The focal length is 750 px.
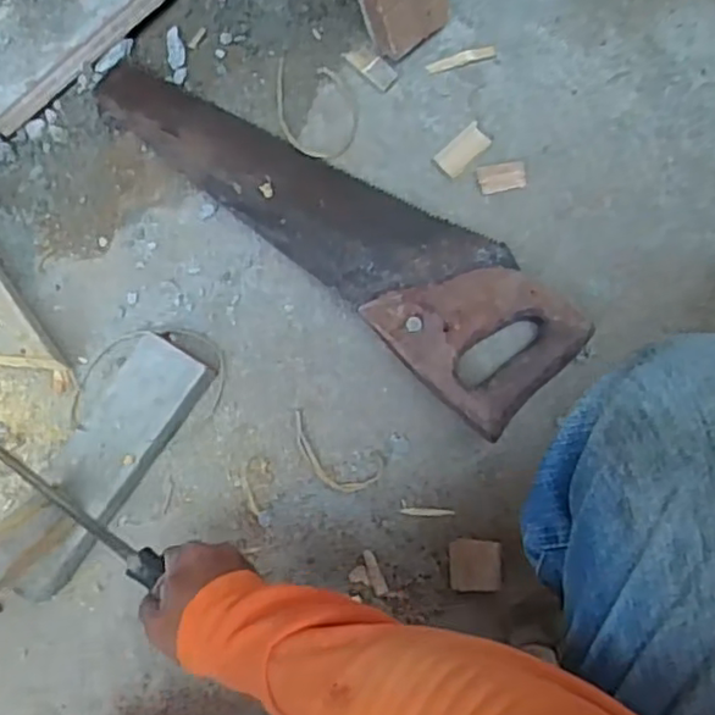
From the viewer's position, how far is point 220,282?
64.0cm

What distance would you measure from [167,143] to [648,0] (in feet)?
1.474

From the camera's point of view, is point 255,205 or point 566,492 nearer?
point 566,492

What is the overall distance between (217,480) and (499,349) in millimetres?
257

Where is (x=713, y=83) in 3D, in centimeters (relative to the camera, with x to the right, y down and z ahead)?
(31.1, -24.0, 65.5)

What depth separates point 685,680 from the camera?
29.7 centimetres

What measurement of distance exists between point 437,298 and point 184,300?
0.218 metres

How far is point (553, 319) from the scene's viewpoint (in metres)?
0.585

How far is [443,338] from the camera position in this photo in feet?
1.911

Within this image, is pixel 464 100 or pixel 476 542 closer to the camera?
pixel 476 542

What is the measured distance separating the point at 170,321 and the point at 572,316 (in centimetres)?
33.5

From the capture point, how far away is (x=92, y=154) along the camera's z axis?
67.3 centimetres

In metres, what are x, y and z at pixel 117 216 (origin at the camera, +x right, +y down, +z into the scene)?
(-0.211, -0.124, 0.659)

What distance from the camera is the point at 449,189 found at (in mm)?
638

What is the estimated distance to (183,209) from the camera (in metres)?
0.648

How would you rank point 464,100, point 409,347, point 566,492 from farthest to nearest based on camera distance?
point 464,100
point 409,347
point 566,492

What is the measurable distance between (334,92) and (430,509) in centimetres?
36.7

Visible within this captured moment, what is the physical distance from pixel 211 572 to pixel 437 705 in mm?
209

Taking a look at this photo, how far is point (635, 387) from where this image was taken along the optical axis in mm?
317

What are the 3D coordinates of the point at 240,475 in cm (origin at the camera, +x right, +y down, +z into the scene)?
(-9.7, 9.8, 62.0)

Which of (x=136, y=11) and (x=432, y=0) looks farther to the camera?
(x=136, y=11)

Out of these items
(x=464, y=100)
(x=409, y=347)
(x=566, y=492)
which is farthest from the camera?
(x=464, y=100)

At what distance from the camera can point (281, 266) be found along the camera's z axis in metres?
0.632
